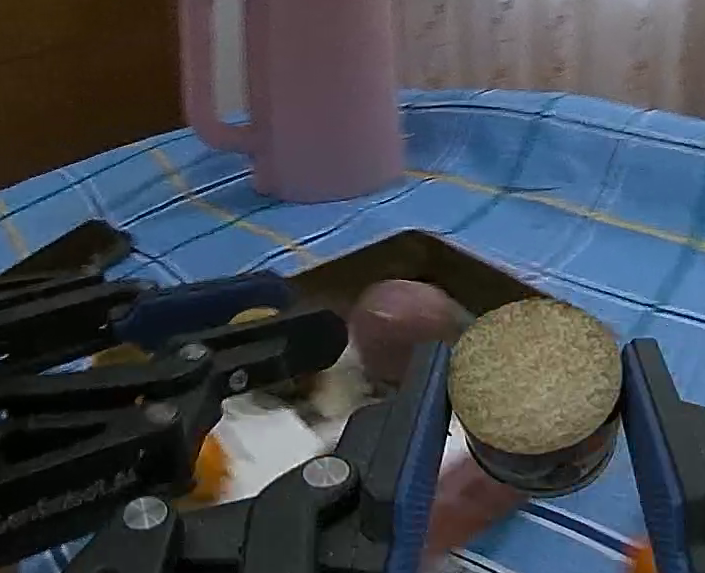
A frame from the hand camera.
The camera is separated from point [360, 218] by 0.468 meters.
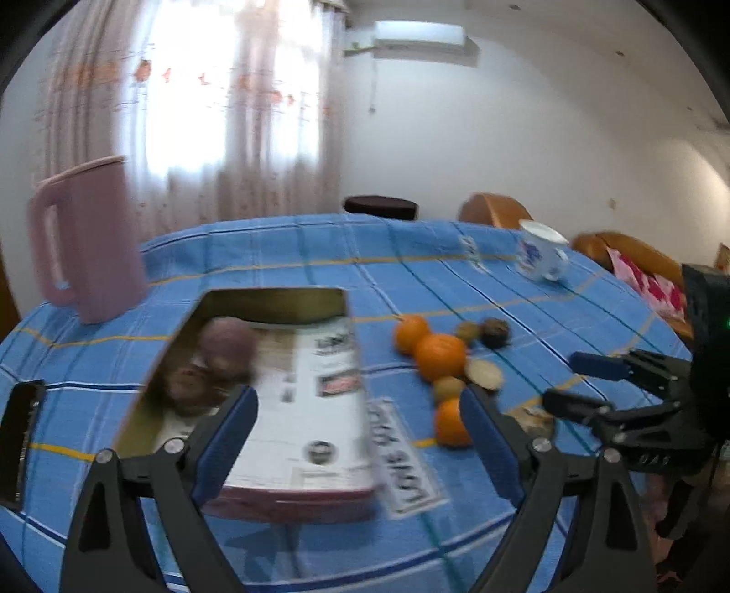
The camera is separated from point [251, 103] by 1.074 meters.
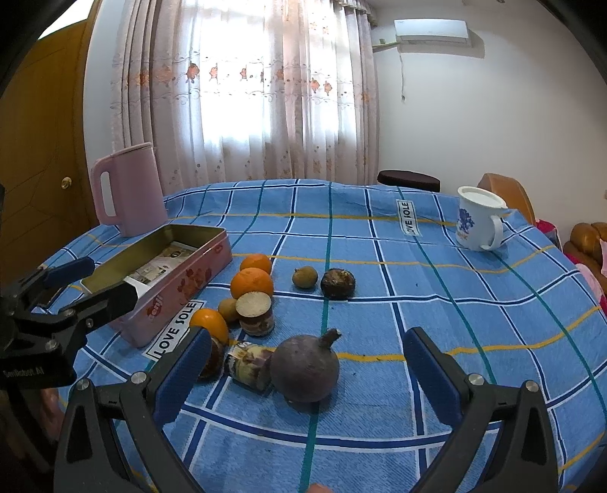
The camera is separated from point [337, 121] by 1.829 meters.
